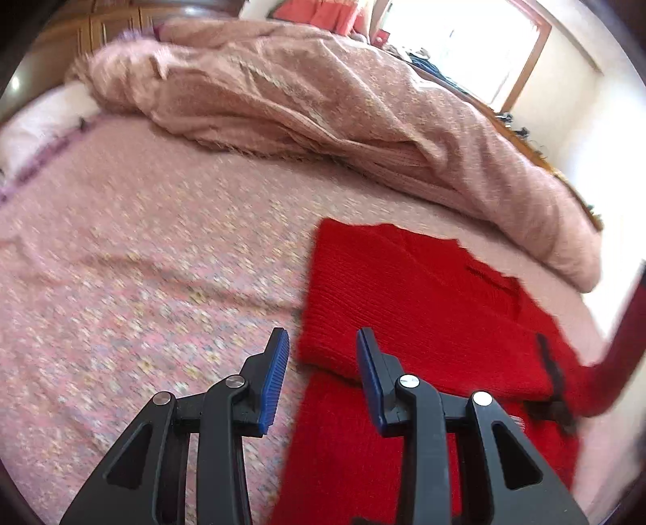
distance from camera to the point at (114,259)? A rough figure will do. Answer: Around 6in.
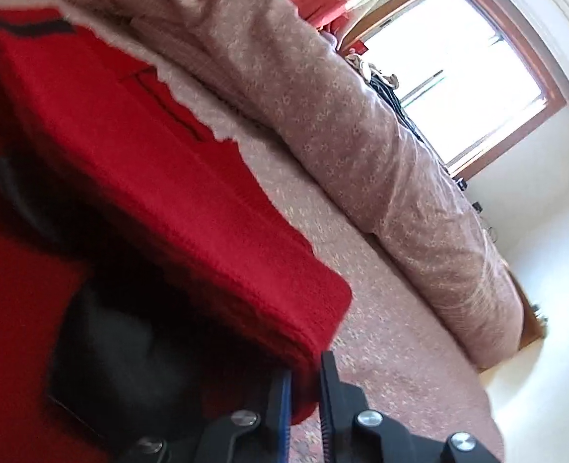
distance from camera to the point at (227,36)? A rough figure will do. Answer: Around 13in.
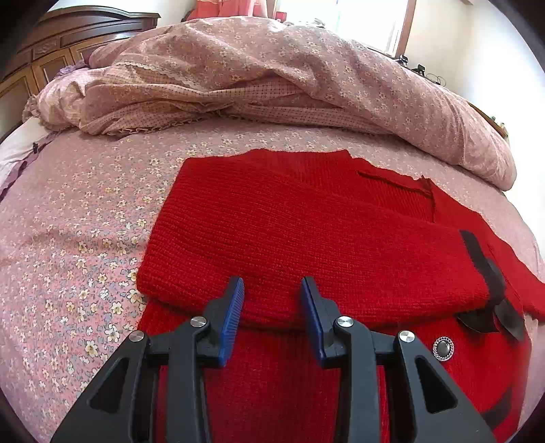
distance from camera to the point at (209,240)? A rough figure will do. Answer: Around 5in.
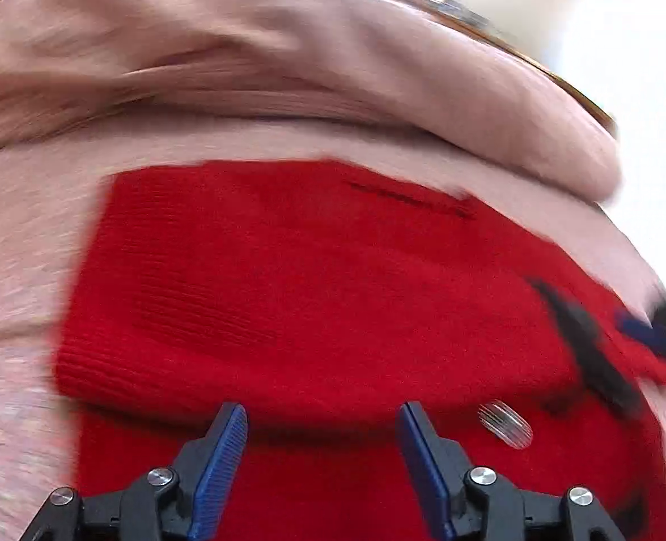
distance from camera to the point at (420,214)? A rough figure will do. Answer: Around 10in.
